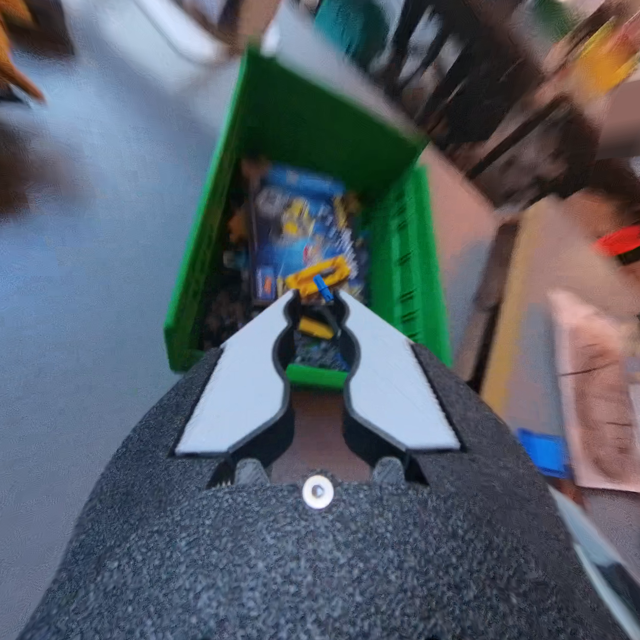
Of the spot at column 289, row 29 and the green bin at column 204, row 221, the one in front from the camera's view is the green bin at column 204, row 221.
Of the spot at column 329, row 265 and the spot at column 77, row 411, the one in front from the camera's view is the spot at column 77, row 411.
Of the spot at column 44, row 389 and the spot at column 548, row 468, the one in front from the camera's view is the spot at column 44, row 389.
